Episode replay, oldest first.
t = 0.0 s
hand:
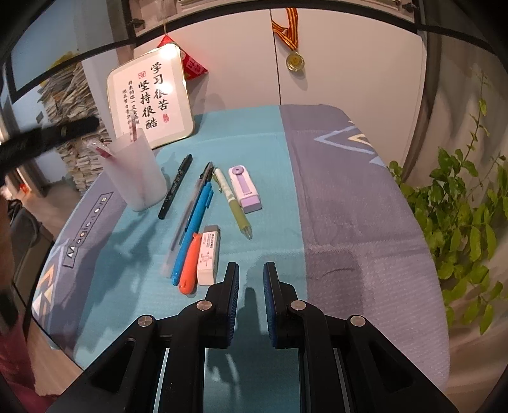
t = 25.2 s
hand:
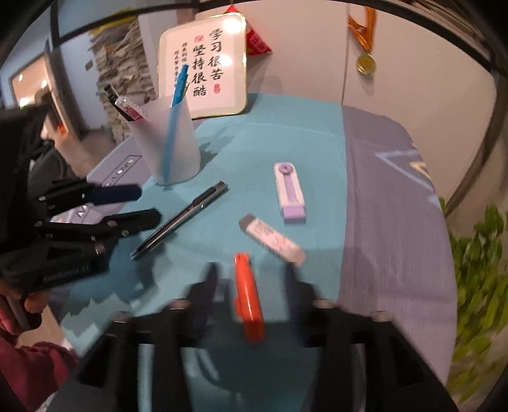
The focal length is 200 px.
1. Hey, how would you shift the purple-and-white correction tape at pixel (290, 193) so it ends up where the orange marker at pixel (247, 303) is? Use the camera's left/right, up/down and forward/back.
Left: 39 mm; down: 79 mm; back: 66 mm
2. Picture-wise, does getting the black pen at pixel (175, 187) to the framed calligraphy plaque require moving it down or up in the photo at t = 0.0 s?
Up
